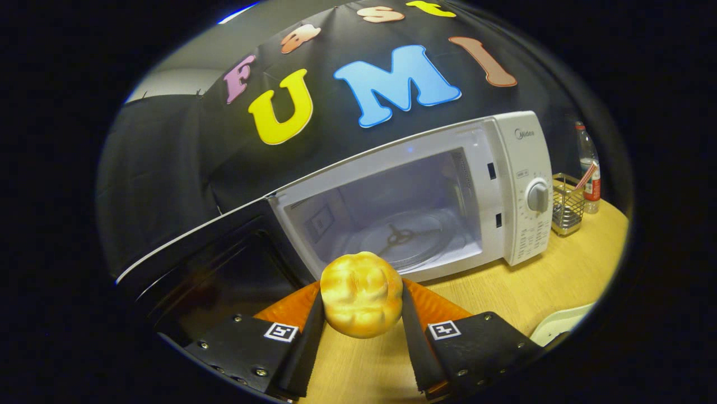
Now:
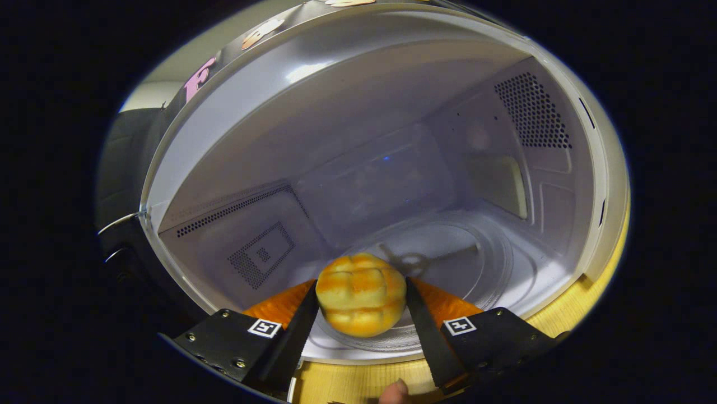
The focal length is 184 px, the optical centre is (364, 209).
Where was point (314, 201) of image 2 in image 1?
[350, 194]
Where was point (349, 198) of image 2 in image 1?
[373, 194]
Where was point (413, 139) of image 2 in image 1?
[417, 161]
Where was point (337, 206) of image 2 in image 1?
[364, 198]
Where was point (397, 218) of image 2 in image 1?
[401, 209]
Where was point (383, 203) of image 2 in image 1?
[394, 199]
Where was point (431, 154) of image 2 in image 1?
[427, 171]
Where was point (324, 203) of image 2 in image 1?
[356, 195]
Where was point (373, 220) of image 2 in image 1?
[386, 209]
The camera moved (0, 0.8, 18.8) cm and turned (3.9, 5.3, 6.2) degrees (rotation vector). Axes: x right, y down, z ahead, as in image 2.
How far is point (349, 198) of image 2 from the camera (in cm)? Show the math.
Match in image 1: (373, 194)
Lens distortion: small
With the camera's turn undone = (373, 194) rotated by (-3.9, -5.3, -6.2) degrees = (355, 207)
Disparity in y = 207 - 198 = 9 px, too small to triangulate
Depth ≈ 31.6 cm
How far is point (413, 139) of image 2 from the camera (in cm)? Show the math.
Match in image 1: (417, 161)
Lens distortion: too large to triangulate
Depth ≈ 26.8 cm
